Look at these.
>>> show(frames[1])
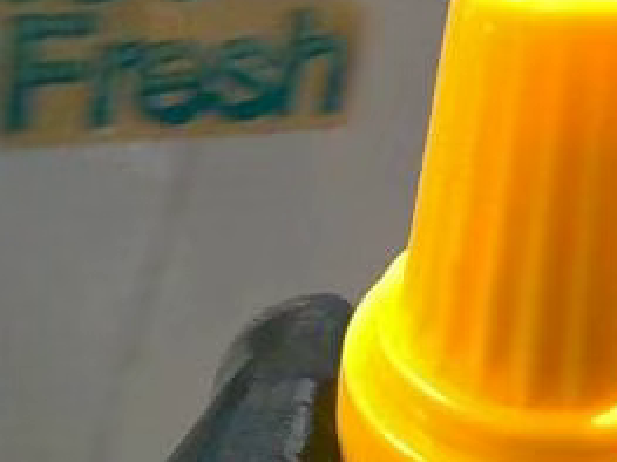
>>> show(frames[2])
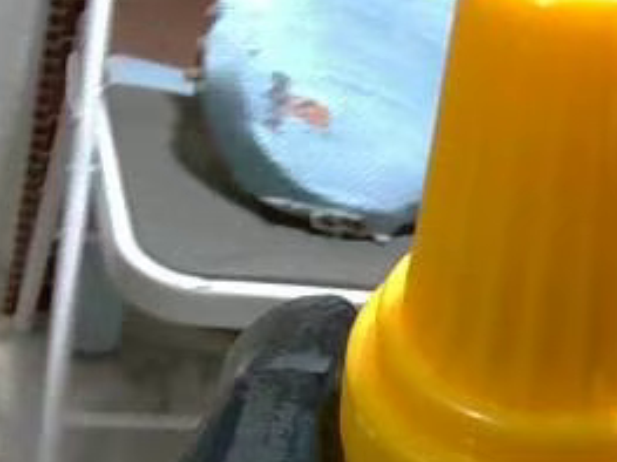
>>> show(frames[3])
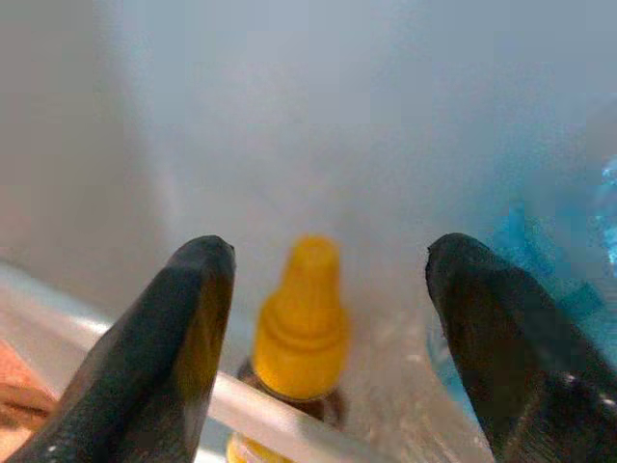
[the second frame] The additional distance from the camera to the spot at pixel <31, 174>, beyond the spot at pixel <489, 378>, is 44.6 inches.
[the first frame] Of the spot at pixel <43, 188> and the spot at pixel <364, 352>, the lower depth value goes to the spot at pixel <364, 352>.
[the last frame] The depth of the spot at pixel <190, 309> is 2.6 inches.
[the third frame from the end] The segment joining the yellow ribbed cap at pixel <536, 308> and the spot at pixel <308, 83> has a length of 10.0 inches.
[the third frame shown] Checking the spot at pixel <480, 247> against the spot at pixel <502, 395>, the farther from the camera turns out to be the spot at pixel <480, 247>.
